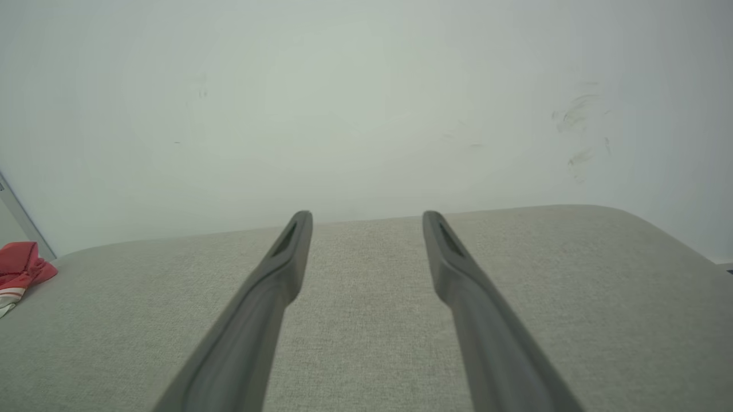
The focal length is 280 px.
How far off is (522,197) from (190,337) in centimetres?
63.5

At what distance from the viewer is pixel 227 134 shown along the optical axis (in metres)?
0.615

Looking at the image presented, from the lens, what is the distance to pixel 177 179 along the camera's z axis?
67.1 centimetres

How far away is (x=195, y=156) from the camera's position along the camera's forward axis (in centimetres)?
64.2

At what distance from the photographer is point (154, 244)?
532 millimetres

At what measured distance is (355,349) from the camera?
0.245 metres

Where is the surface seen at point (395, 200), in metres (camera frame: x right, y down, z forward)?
(0.070, -0.006, 0.639)

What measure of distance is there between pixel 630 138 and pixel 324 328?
68.0 cm

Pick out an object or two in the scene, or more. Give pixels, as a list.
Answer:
- garment [20,269]

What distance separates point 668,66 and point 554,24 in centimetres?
23.6

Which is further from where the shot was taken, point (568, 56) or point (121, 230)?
point (121, 230)

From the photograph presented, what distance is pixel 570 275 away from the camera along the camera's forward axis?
0.293 meters

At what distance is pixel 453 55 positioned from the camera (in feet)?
1.689

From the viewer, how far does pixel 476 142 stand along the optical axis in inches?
22.53

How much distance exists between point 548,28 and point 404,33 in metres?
0.256

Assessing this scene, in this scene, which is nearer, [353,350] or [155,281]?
[353,350]

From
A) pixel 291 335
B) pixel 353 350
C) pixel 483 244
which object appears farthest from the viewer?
pixel 483 244

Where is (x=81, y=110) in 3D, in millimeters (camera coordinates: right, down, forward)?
(-666, -218, 624)
